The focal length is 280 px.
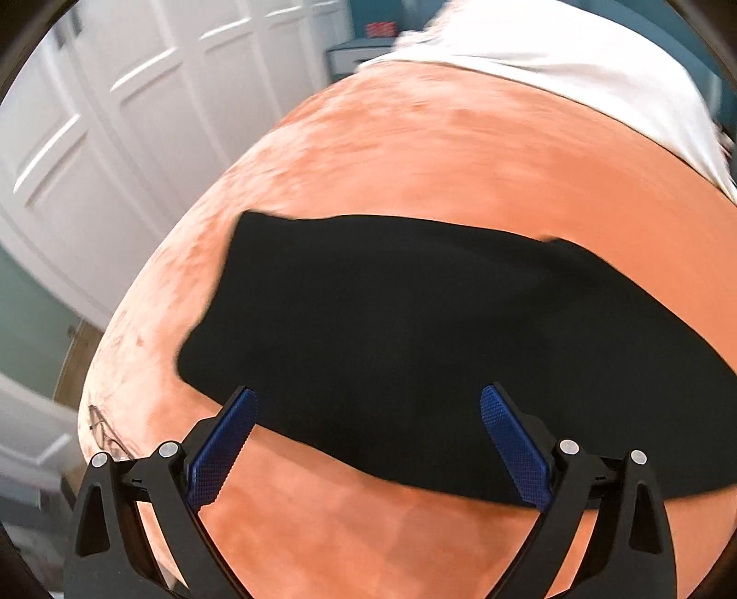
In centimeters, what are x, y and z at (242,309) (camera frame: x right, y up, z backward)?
(-11.6, 0.1, -24.3)

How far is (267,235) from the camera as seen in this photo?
0.949 feet

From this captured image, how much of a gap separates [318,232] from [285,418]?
0.590 feet

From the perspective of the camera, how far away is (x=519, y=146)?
0.353 meters

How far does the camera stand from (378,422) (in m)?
0.187

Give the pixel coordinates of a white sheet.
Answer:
(576,69)

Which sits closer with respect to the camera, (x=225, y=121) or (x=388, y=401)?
(x=388, y=401)

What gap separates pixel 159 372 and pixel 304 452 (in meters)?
0.174

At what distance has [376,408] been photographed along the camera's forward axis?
0.629 ft

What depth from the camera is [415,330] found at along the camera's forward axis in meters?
0.215

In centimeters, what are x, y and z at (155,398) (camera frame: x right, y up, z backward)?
(-20.9, -8.6, -21.1)

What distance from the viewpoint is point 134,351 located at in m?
0.242

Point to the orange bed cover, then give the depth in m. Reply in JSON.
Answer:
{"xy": [461, 152], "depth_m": 0.348}

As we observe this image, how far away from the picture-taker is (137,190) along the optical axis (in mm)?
633

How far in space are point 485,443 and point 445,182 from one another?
287mm

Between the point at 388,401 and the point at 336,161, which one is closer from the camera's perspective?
the point at 388,401

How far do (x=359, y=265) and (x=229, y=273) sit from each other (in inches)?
5.53

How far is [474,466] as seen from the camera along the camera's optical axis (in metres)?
0.165

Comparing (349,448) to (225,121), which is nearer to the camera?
(349,448)
